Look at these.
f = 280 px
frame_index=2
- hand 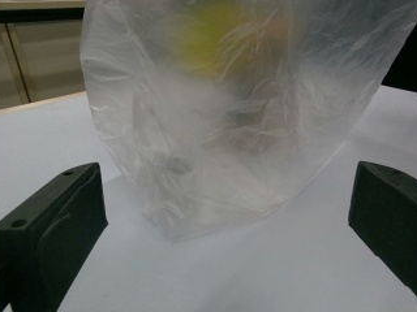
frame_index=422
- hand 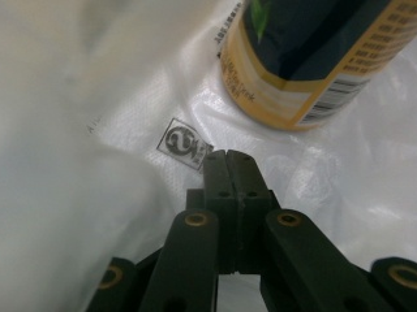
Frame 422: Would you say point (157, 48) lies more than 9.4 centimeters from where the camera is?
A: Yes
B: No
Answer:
A: Yes
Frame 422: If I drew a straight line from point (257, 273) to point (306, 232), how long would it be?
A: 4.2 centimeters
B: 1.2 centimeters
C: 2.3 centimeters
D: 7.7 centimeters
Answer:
C: 2.3 centimeters
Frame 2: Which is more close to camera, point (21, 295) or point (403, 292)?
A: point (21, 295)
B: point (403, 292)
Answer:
A: point (21, 295)
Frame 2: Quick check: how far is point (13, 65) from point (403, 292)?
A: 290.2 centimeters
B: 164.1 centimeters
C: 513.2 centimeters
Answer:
B: 164.1 centimeters
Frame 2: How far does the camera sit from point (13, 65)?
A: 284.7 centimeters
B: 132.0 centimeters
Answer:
B: 132.0 centimeters
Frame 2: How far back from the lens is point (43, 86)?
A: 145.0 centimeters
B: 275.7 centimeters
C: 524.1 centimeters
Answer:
A: 145.0 centimeters
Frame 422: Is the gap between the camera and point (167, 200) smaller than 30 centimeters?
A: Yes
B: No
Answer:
A: Yes
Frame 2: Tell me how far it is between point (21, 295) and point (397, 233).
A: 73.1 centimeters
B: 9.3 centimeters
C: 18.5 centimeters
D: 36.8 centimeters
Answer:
B: 9.3 centimeters
